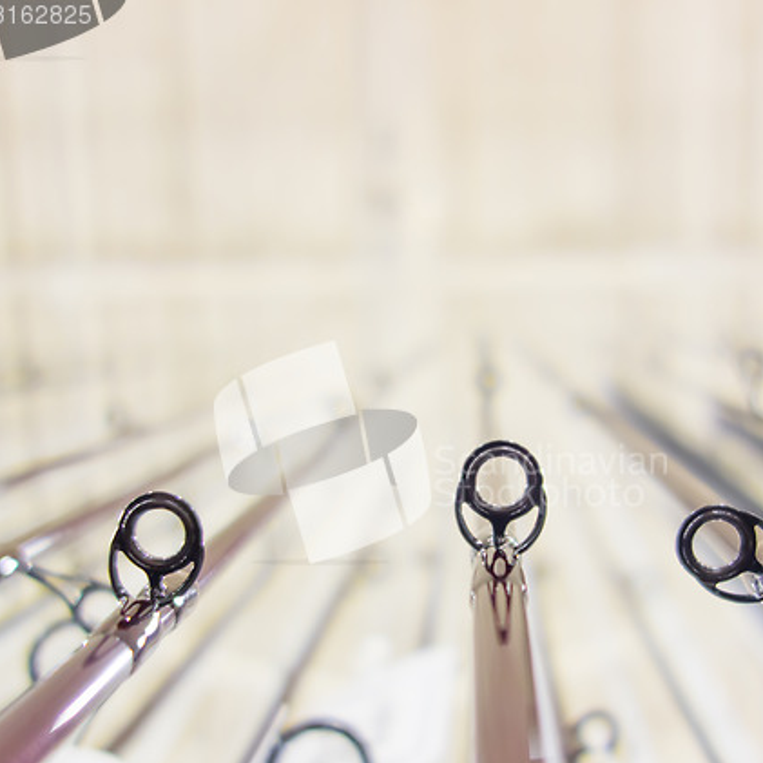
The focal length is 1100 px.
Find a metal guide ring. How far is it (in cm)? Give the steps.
Pixel: (495, 510)
Opposite edges: (499, 441), (499, 542)
Span in the image = 542 - 441 = 101 px
Physical span ≈ 1.1 cm
Distance = focal length * physical span / span in the image = 1100 * 1.1 / 101 = 12.0 cm
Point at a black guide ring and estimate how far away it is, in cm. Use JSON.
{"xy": [742, 555], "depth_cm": 11.3}
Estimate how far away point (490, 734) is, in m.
0.103
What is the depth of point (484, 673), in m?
0.110
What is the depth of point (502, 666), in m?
0.110
